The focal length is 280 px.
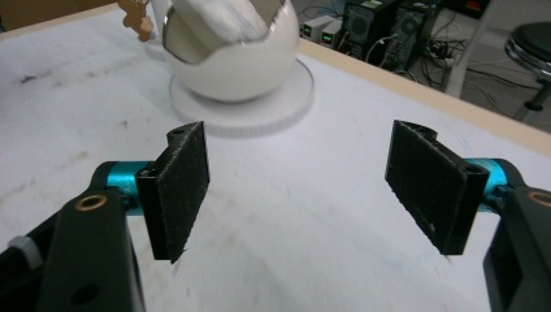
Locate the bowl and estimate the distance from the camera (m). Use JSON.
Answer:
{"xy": [228, 52], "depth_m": 0.227}

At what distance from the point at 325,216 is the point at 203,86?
0.159 metres

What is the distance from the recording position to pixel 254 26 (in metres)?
0.224

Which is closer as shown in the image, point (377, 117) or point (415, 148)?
point (415, 148)

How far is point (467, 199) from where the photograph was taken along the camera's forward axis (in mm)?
75

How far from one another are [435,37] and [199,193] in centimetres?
215.7

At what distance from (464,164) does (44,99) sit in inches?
15.85

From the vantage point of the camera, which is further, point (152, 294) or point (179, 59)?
point (179, 59)

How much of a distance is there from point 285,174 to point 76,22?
0.466m

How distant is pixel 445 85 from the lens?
59.67 inches

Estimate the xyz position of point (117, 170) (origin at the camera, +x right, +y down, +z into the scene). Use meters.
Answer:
(-0.047, 0.005, 0.084)

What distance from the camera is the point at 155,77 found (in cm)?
35.4

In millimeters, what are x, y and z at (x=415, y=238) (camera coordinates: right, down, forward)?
(104, 62, 209)

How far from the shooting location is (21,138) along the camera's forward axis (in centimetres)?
27.5

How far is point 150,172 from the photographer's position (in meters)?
0.077

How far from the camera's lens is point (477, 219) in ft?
0.728

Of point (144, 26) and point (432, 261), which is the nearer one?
point (432, 261)

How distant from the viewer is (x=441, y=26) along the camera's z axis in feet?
6.387
